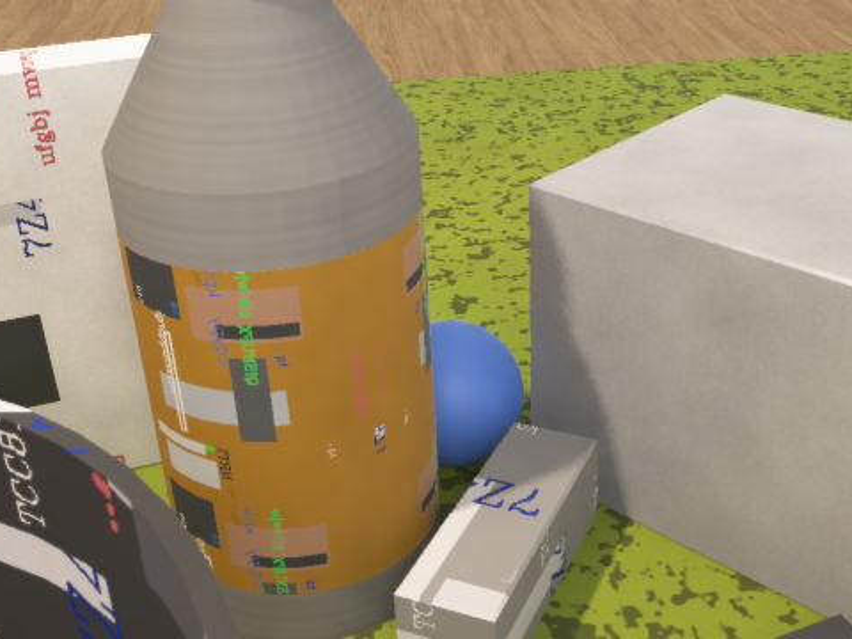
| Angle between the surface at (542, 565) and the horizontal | 90 deg |
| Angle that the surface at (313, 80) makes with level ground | 59 deg |
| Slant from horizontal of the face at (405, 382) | 90 deg |
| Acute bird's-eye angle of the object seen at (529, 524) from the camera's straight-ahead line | 27 deg |
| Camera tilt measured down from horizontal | 29 deg |
